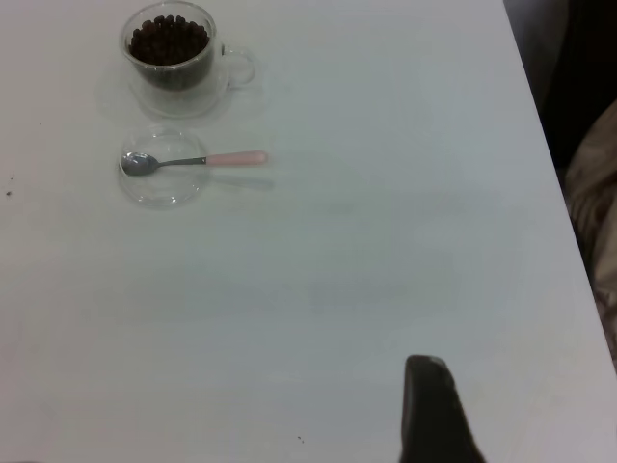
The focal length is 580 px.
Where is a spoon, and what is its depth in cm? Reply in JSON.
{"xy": [138, 164], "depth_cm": 55.7}
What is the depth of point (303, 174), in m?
0.555
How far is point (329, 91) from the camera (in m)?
0.604
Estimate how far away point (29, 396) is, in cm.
45.7
